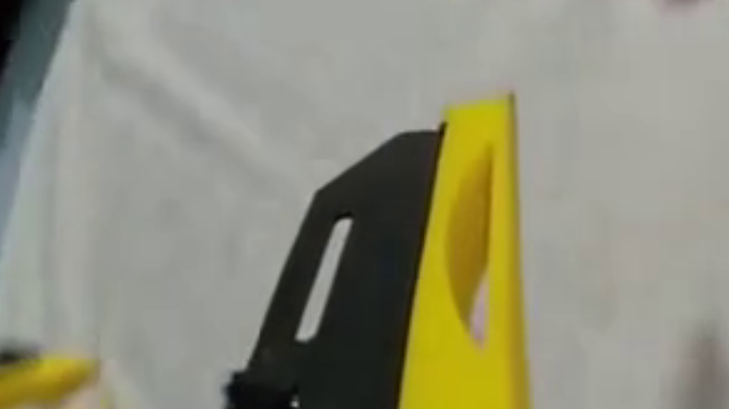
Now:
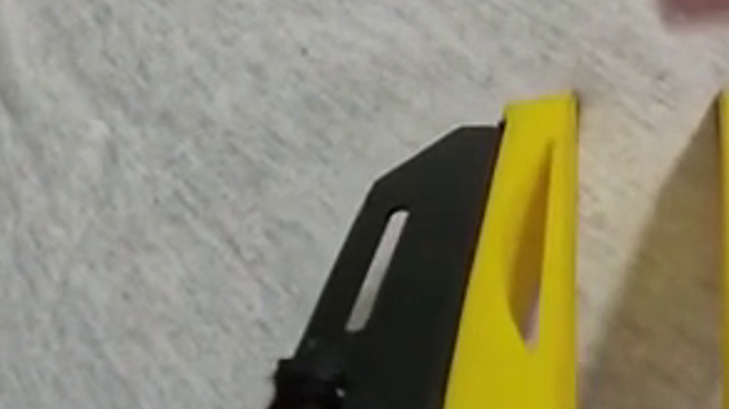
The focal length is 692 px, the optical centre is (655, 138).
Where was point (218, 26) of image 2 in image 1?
[398, 85]
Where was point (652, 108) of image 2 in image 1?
[687, 60]
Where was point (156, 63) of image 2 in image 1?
[364, 122]
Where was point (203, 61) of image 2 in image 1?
[397, 111]
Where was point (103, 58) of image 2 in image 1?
[322, 130]
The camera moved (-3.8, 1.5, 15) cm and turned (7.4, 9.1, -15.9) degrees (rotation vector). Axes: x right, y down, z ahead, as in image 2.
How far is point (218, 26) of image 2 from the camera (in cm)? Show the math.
Match in image 1: (398, 85)
Lens distortion: too large to triangulate
Depth ~ 27.2 cm
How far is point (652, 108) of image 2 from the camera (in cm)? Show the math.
Match in image 1: (687, 60)
Lens distortion: small
With the camera's turn undone = (687, 60) rotated by (-7.4, -9.1, 15.9) degrees = (586, 145)
Shift in x = 586 - 652 = -66 px
Pixels from centre = 586 - 655 = -69 px
Depth = (focal length * move right - pixels from centre * move ahead) / shift = (692 * (-3.8) - (-69) * 15) / (-66) = (-2629.6 - (-1035)) / (-66) = -1594.6 / (-66) = 24.2 cm
